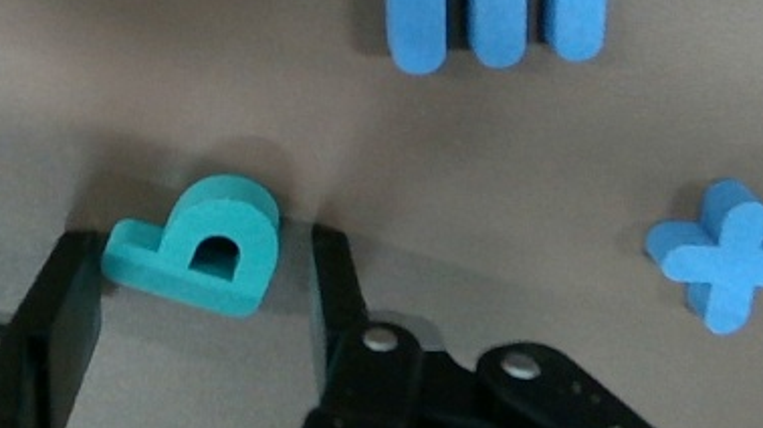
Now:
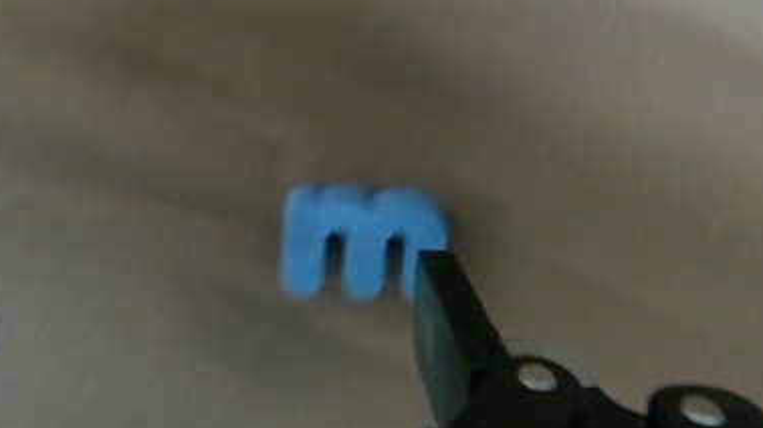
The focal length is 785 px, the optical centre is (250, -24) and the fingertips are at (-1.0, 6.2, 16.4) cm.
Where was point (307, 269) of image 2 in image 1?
[428, 36]
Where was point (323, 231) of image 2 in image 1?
out of view
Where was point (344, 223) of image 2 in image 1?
out of view
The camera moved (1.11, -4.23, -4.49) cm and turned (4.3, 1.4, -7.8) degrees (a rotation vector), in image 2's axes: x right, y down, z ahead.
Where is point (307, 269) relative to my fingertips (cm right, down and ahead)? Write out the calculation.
Same point in image 1: (428, 36)
Lens distortion: small
Corrected for the turn = (428, 36) rotated by (-4.3, -1.4, 7.8) degrees = (396, 118)
Shift in y = 118 - 269 = -151 px
Pixels from centre = 118 - (-24) = 142 px
Depth = (focal length * move down - pixels from centre * move ahead) / shift = (785 * (-4.23) - 142 * (-4.49)) / (-151) = (-3320.55 - (-637.58)) / (-151) = -2682.97 / (-151) = 17.8 cm
Right of the camera = (x - centre x) * depth / focal length = (307 - 250) * 17.8 / 785 = 1.3 cm
Down from the camera = (y - centre y) * depth / focal length = (269 - (-24)) * 17.8 / 785 = 6.6 cm
Offset = (right, down, depth) - fingertips = (1.3, 6.6, 17.8) - (-1.0, 6.2, 16.4) = (2.3, 0.4, 1.4) cm
Would the fingertips close on that exact spot? maybe
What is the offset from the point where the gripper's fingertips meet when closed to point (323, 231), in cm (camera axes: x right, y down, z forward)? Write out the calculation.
Same point in image 1: out of view, so can't triangulate
Estimated depth: about 17.4 cm
Right of the camera = (x - centre x) * depth / focal length = (323 - 250) * 17.4 / 785 = 1.6 cm
Down from the camera = (y - centre y) * depth / focal length = (231 - (-24)) * 17.4 / 785 = 5.7 cm
Offset = (right, down, depth) - fingertips = (1.6, 5.7, 17.4) - (-1.0, 6.2, 16.4) = (2.6, -0.5, 1.0) cm
Would the fingertips close on that exact spot? maybe
